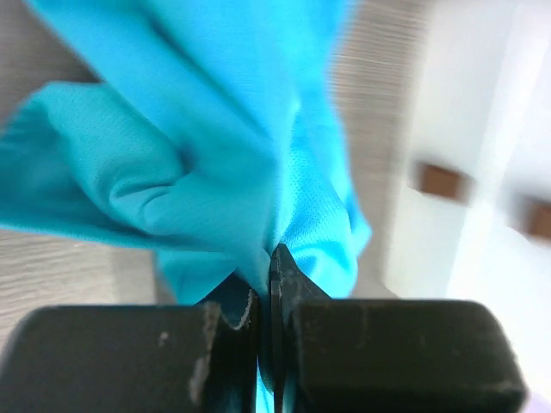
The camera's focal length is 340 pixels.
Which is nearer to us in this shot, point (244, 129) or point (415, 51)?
Point (244, 129).

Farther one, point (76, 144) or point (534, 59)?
Point (534, 59).

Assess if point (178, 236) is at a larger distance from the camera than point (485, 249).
Nope.

